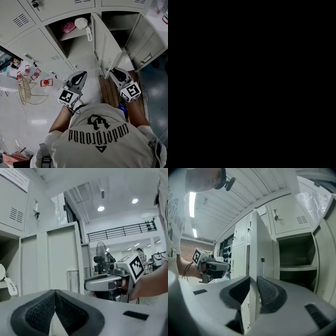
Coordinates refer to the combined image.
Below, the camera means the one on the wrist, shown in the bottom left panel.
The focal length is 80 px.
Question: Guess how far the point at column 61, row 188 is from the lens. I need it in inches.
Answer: 48.1 in

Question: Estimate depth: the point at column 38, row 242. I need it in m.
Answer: 0.260 m

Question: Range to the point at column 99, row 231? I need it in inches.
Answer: 258.4 in

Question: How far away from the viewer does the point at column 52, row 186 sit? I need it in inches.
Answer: 45.2 in

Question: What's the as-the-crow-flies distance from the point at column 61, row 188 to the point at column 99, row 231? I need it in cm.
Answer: 559.5 cm

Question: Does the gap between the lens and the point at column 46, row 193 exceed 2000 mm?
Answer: No

